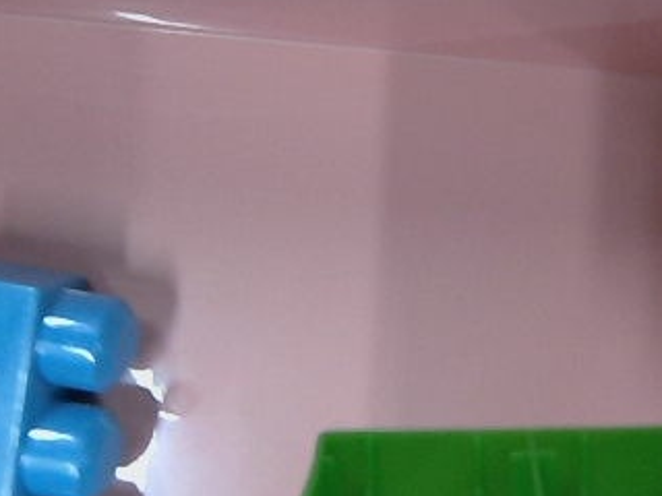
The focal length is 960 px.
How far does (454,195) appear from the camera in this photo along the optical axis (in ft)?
0.958

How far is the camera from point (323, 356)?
0.990 feet

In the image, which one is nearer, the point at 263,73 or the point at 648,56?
the point at 648,56

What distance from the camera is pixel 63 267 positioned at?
31.2 centimetres

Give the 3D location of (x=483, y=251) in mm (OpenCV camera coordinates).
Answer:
(47, 1, 292)

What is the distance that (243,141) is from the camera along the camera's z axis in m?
0.301

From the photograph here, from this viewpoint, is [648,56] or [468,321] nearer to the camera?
[648,56]

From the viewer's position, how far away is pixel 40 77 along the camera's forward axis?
308mm

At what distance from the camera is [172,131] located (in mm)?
304

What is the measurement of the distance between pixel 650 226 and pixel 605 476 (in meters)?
0.155

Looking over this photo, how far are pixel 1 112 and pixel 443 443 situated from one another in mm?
212

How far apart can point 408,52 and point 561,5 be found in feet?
0.253

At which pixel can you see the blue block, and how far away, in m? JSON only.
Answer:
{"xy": [7, 474], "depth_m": 0.284}

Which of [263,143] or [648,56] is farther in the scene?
[263,143]

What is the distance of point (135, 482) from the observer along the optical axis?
0.314 meters

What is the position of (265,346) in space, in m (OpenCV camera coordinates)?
(-0.020, 0.030, 0.304)

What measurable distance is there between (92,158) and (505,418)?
0.151 m

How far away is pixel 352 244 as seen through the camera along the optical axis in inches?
11.72
